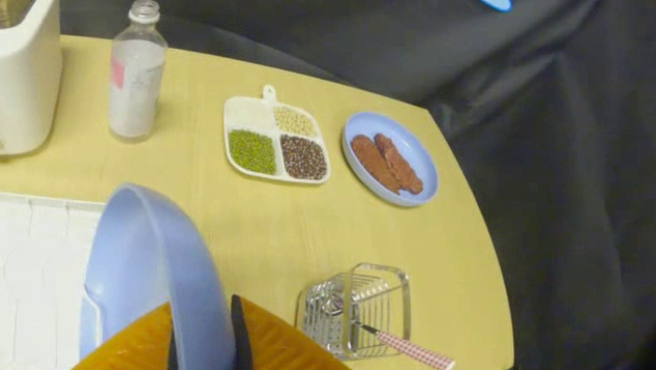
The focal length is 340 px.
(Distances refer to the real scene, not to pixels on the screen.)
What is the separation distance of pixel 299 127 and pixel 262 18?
33.9 cm

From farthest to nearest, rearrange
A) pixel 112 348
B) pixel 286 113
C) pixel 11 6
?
1. pixel 286 113
2. pixel 11 6
3. pixel 112 348

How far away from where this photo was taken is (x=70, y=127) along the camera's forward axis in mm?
337

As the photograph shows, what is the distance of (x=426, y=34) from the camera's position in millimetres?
721

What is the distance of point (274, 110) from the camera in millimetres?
527

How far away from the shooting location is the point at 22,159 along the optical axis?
276 millimetres

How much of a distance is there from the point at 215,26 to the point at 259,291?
0.628 metres

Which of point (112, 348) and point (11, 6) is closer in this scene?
point (112, 348)

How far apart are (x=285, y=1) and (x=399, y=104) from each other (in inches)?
15.06

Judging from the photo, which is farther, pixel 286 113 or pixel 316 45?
pixel 316 45

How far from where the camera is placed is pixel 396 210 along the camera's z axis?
21.35 inches

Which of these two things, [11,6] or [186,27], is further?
[186,27]

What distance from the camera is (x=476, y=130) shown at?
1066mm

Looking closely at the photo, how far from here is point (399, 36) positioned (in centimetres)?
72.3

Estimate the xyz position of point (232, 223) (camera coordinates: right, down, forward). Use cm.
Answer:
(-10.9, 5.2, 38.1)

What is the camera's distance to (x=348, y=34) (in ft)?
2.326

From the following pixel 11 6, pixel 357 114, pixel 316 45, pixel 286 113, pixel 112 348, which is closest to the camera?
pixel 112 348

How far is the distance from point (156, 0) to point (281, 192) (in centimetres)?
54.4

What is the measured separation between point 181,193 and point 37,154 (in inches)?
7.55

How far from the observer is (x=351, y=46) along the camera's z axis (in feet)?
2.406

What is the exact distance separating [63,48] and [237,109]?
35.7 cm

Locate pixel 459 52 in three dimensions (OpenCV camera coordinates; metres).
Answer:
(0.364, -0.363, 0.761)

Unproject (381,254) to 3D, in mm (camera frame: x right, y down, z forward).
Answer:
(79, 110, 469)
